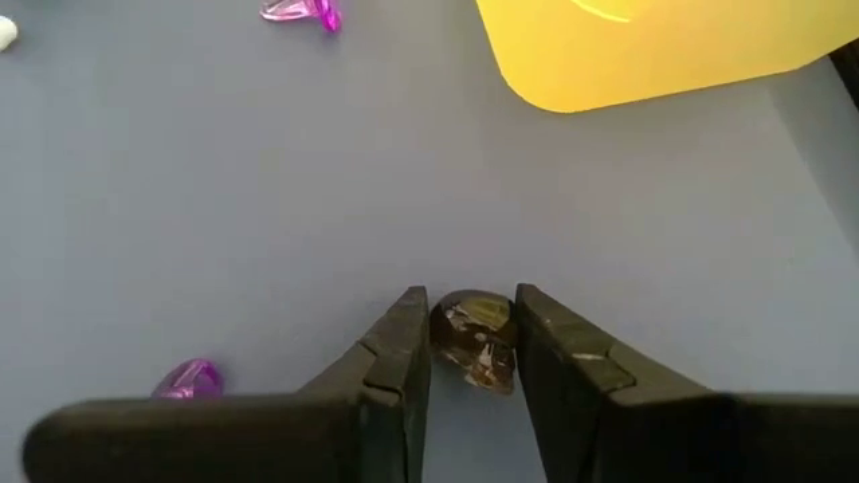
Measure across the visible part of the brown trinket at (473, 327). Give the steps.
Actual size ≈ 2.2 cm
Edge pixels: (473, 290), (473, 384)
Size in the image = 384 - 290 = 94 px
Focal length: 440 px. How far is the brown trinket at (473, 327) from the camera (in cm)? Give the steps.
Depth = focal length * actual size / size in the image = 440 * 2.2 / 94 = 10.3 cm
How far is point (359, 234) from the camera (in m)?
0.12
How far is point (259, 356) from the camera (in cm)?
10.7
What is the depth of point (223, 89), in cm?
12.4
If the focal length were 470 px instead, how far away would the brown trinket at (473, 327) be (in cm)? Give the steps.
Depth = focal length * actual size / size in the image = 470 * 2.2 / 94 = 11.0 cm
